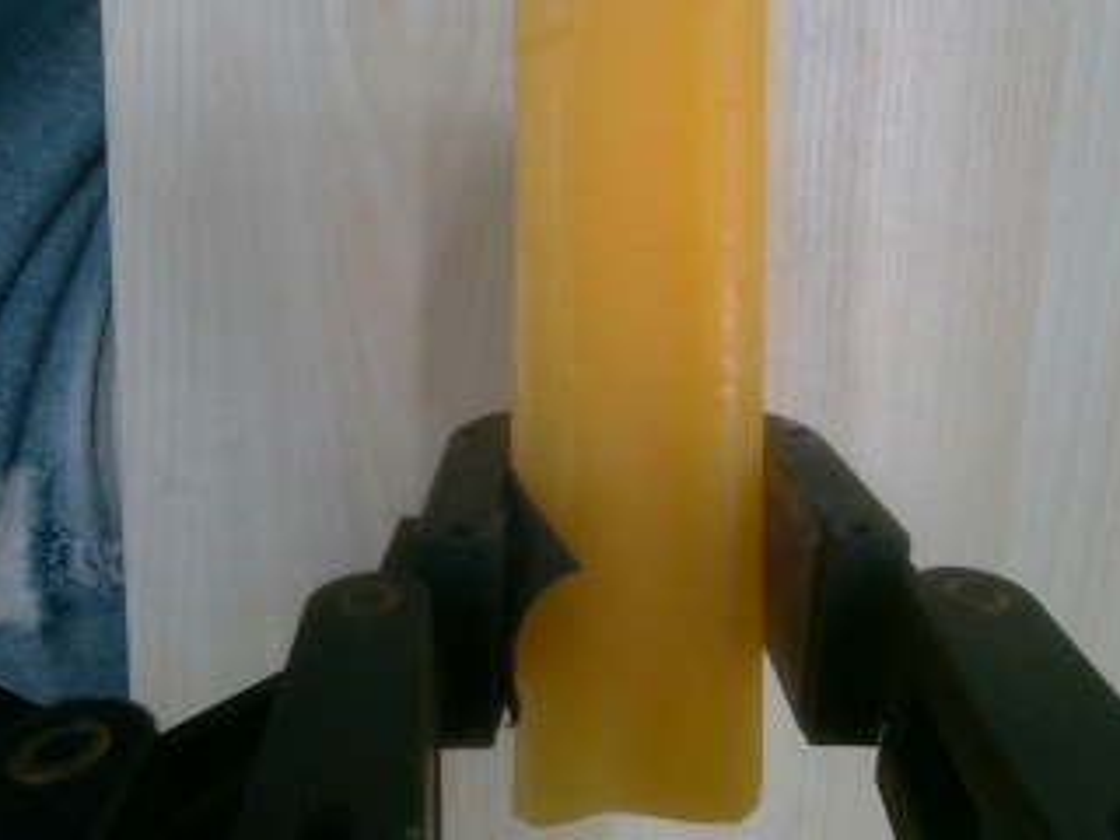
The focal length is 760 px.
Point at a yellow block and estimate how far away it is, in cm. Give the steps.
Pixel: (638, 246)
Edge pixels: (512, 410), (761, 411)
Size in the image = √((761 − 512)² + (411 − 410)²) = 249 px
True size ≈ 2.9 cm
Distance from the camera = focal length × true size ÷ size in the image = 760 × 2.9 ÷ 249 = 8.9 cm
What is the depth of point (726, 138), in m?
0.084
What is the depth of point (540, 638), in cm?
8.7
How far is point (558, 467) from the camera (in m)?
0.087
